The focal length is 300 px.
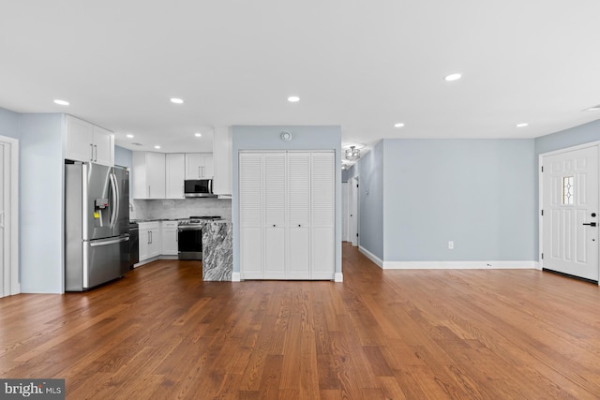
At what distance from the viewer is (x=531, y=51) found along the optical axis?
2.45 meters

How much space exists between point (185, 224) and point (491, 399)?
5895mm

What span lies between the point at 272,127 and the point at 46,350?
366 centimetres

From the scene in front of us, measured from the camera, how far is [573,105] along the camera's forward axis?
3.80 meters

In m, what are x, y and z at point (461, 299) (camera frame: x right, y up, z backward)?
(2.04, -1.25, -3.83)

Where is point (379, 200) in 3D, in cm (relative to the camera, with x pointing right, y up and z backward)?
(155, 0, -593)

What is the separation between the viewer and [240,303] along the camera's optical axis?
3.69 metres

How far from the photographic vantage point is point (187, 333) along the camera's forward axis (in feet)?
9.34

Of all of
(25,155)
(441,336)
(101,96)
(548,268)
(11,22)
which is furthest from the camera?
(548,268)

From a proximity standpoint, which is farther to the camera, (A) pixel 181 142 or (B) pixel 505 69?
(A) pixel 181 142

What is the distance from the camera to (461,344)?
102 inches

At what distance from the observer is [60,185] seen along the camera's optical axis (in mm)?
4098

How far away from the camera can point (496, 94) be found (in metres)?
3.42

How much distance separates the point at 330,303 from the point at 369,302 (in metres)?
0.50

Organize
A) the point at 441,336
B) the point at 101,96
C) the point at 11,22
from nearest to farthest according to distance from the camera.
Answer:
the point at 11,22
the point at 441,336
the point at 101,96

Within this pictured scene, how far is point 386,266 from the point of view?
5.59m

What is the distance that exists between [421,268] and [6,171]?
6.46 meters

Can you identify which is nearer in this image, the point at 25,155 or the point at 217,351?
the point at 217,351

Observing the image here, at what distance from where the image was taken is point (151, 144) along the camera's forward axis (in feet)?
19.9

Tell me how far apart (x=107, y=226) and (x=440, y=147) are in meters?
5.79

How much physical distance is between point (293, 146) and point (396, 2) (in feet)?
9.78

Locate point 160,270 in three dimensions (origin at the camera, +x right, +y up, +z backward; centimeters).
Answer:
(-261, -132, -570)

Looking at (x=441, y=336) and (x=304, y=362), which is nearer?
(x=304, y=362)
